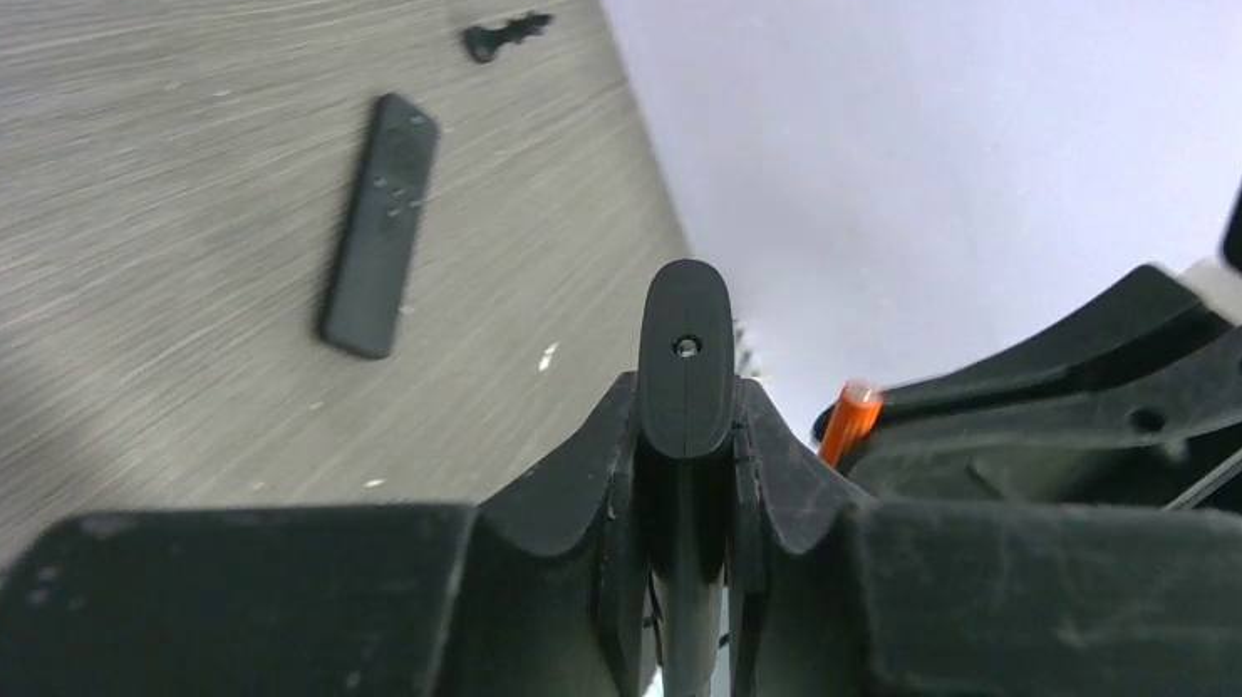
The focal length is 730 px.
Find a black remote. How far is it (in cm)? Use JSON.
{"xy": [377, 245], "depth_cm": 38.0}
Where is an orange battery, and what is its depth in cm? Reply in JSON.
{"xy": [860, 399], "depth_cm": 18.4}
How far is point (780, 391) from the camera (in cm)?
85.6
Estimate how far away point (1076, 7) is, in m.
0.598
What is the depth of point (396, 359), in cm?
39.2
